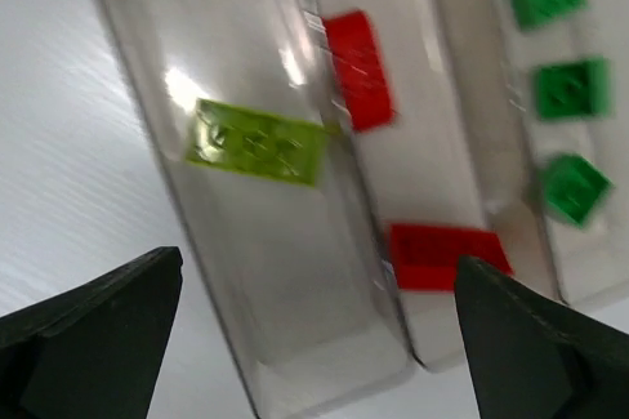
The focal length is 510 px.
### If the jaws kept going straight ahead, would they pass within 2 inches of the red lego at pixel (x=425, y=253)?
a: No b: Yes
a

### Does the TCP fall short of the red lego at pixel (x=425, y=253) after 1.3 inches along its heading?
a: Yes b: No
a

